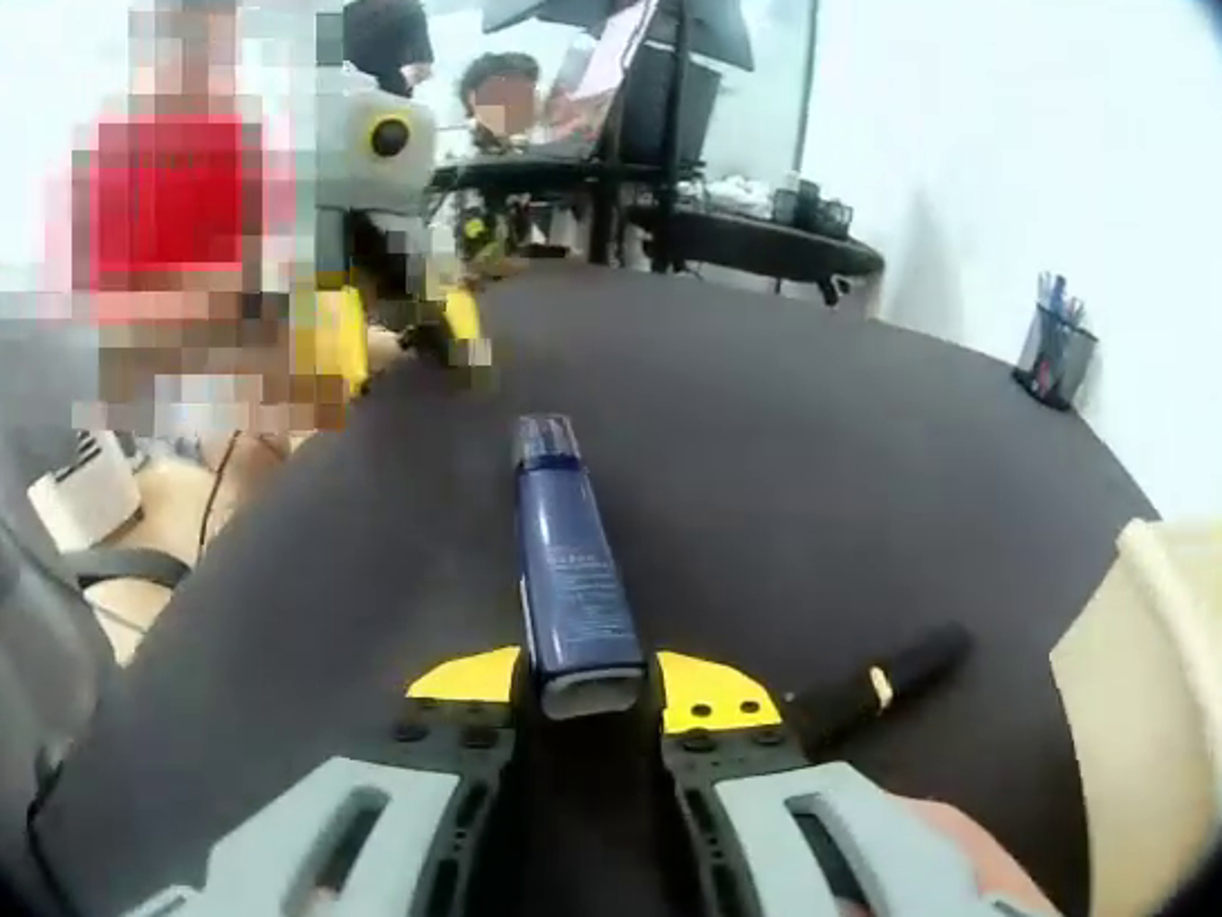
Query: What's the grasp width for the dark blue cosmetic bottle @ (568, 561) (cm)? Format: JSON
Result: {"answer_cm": 2.5}
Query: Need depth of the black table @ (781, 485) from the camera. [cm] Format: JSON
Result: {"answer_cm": 21.2}
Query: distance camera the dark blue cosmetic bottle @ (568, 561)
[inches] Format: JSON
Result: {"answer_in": 5.0}
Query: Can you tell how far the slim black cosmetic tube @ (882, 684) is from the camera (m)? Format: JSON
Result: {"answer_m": 0.111}
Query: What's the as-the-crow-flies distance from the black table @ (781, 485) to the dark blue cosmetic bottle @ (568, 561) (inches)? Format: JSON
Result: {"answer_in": 5.1}
